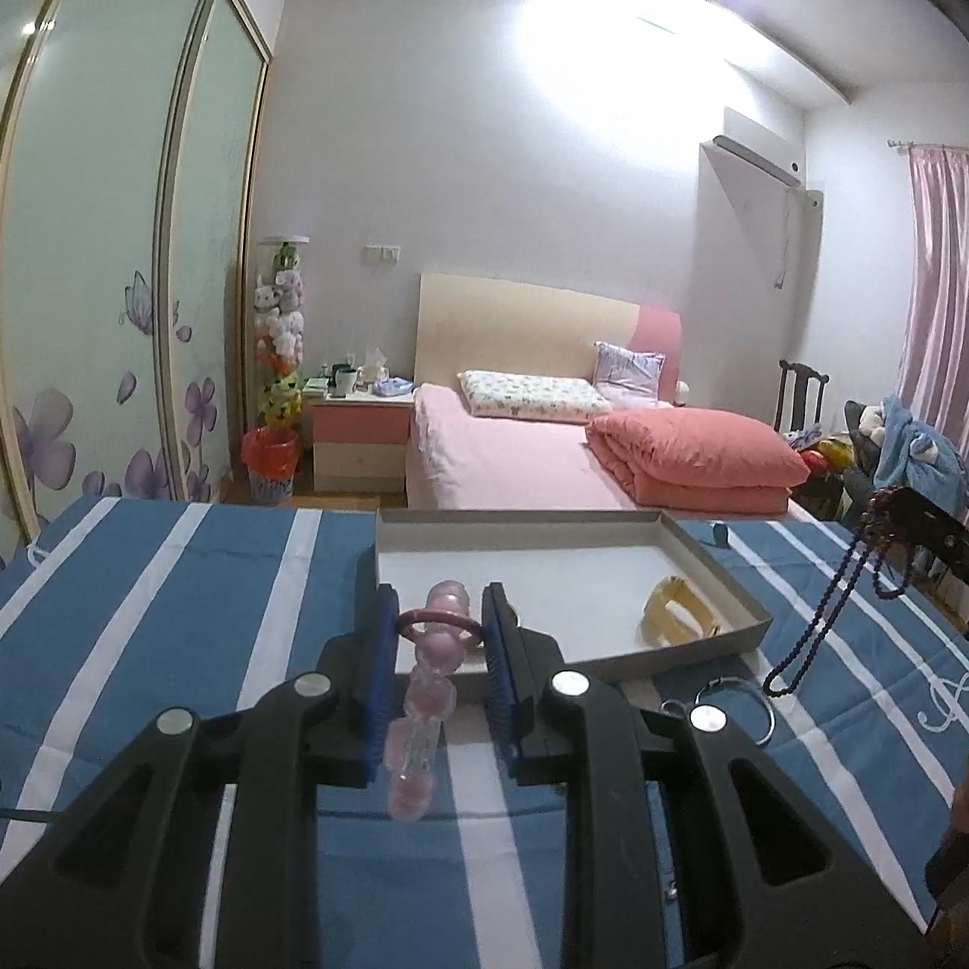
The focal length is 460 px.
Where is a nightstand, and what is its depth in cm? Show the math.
Location: (358, 432)
Edge pixels: (358, 392), (358, 492)
Apparent size = 492 - 392 = 100 px
True size ≈ 46.2 cm
Depth = focal length × true size / apparent size = 460 × 46.2 / 100 = 212.5 cm
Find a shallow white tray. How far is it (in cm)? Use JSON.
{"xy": [577, 577], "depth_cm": 41.5}
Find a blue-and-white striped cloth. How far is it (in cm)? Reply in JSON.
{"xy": [150, 607], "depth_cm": 31.1}
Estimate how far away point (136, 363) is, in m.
1.120
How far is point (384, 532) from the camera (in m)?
0.432
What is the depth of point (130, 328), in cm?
105.2
